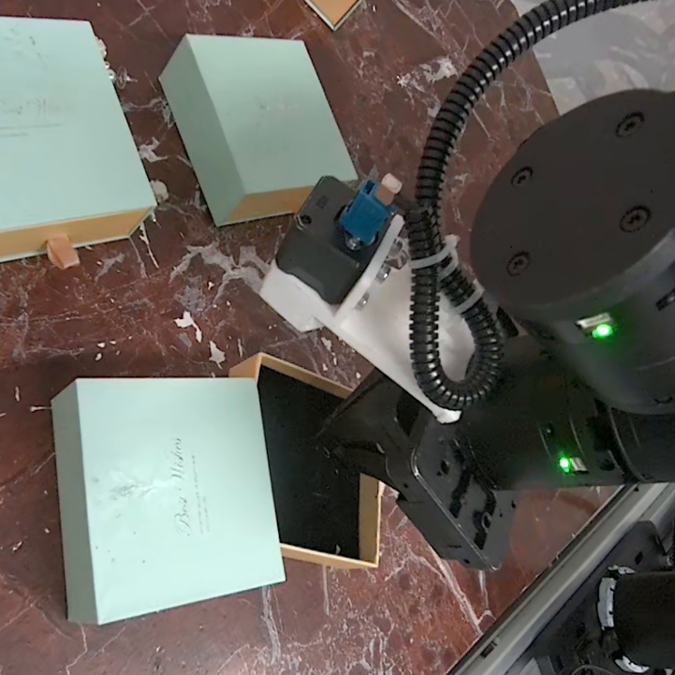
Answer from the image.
**How wide does the hand have to open to take the mint-green jewelry box at 168,525?**
~9.5 cm

